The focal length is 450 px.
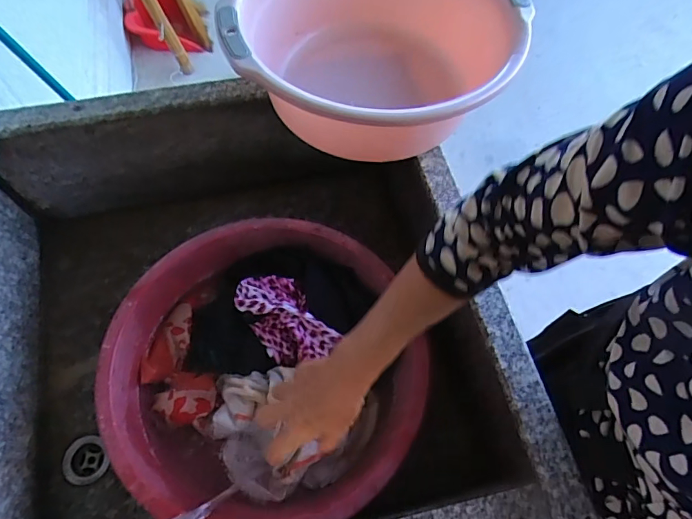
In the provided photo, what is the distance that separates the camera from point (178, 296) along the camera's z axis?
23.73 inches

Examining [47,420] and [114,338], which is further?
[47,420]

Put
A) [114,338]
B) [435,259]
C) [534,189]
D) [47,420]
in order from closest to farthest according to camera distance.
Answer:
1. [534,189]
2. [435,259]
3. [114,338]
4. [47,420]

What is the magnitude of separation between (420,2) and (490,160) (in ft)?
3.592

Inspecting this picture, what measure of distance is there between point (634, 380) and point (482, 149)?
1444 mm

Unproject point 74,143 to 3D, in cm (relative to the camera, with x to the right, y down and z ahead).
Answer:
(-35.6, -15.1, 60.1)

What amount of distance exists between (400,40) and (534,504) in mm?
612

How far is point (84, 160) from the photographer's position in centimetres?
63.3

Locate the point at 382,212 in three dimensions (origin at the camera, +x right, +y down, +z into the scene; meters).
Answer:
(0.056, -0.072, 0.718)

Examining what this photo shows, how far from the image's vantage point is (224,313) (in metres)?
0.594

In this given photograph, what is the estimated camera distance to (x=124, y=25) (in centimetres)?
157.2

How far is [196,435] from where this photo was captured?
21.14 inches

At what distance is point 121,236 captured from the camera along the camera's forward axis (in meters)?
0.730

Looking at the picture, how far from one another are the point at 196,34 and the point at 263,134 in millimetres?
1216

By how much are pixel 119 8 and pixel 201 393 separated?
1478 millimetres

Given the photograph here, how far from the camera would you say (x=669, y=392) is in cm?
25.2

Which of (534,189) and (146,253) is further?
(146,253)

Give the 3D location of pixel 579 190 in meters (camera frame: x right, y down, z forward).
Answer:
(0.141, -0.041, 0.279)

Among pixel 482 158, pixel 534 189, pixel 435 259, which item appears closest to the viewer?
pixel 534 189

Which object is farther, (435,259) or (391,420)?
(391,420)

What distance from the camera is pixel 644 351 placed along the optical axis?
295 millimetres

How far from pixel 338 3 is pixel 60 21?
0.734 meters

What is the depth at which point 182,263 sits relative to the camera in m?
0.583
